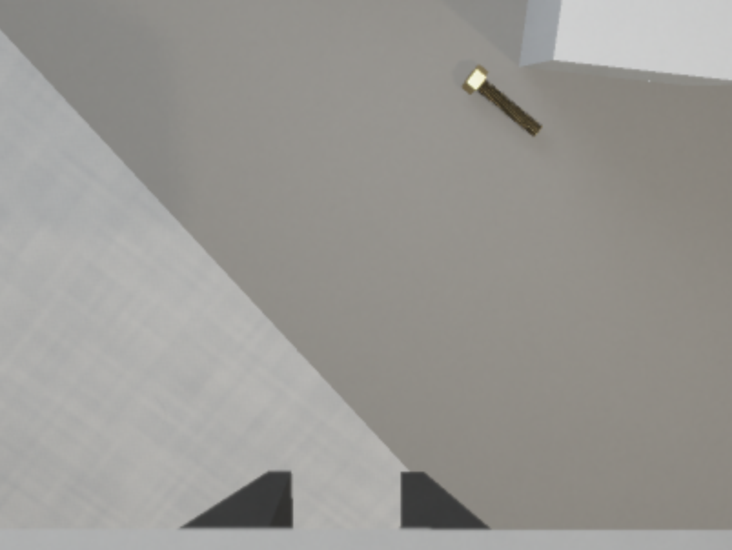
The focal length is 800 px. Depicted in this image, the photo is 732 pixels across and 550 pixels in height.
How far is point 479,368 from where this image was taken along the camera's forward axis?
0.33 meters

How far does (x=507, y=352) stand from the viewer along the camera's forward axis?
32.5cm

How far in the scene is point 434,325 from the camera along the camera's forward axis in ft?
1.06

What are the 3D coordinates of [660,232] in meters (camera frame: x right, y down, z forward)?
(0.118, -0.017, 0.313)

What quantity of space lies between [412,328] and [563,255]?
0.07 metres

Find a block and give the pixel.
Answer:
(654,0)

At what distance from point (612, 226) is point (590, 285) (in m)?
0.03

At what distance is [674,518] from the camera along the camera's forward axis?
0.34m

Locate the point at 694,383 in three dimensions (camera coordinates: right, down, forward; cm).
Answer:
(13.8, 4.6, 32.7)

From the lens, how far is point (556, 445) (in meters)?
0.33

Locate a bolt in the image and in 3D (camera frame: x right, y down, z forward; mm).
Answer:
[499,101], at (50, -65, 297)

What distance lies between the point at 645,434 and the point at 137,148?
9.33 inches

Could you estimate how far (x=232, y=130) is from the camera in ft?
1.01

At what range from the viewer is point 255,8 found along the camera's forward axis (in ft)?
0.98

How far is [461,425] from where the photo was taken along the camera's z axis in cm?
33.3
